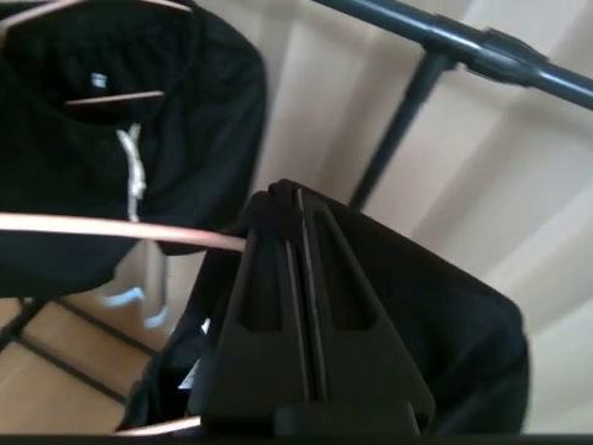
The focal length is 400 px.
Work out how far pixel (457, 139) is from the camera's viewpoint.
Roughly 56.6 cm.
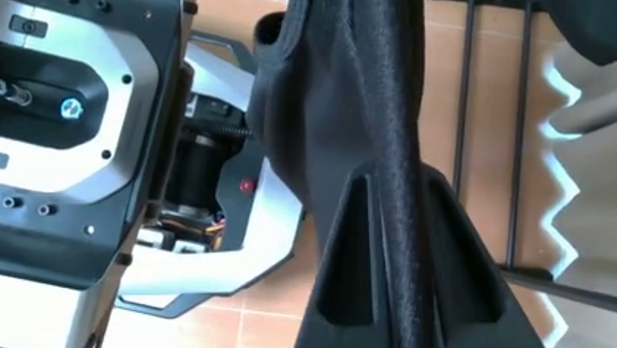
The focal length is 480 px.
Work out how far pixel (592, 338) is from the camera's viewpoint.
Roughly 103.7 cm.
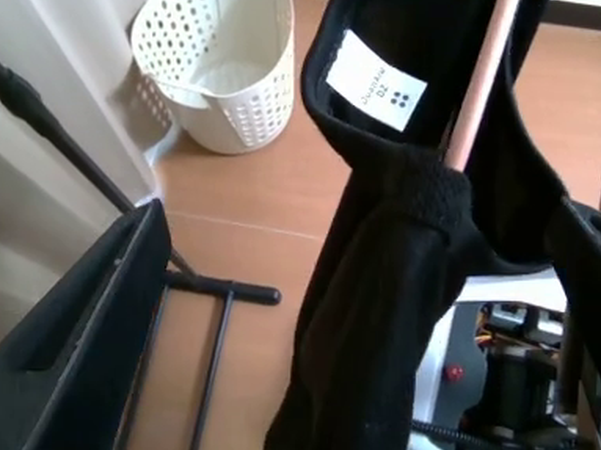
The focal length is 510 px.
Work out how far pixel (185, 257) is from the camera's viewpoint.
Roughly 132.7 cm.
